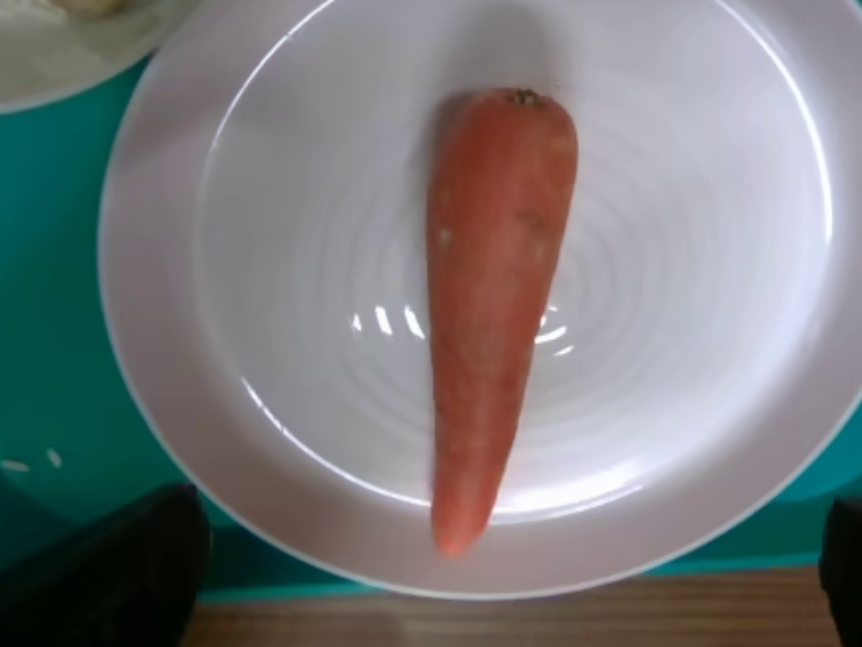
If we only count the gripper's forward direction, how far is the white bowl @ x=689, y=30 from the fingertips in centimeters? ~8.1cm
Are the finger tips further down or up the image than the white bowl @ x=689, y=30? Down
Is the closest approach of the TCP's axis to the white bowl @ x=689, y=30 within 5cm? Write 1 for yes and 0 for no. 0
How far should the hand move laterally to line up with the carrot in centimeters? Left 0.3cm
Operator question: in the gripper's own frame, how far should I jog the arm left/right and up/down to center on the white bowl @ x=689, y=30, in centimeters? Right 3.8cm; up 6.1cm
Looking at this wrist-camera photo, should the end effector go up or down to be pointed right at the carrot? Up
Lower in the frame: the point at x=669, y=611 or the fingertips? The point at x=669, y=611
